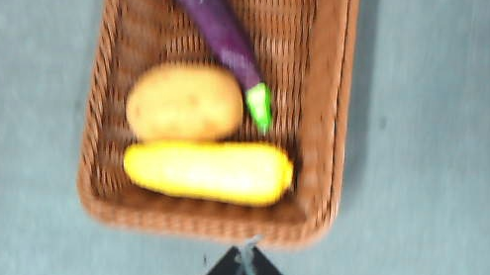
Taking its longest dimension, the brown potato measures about three inches.
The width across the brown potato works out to two inches.
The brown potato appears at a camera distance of thirteen inches.
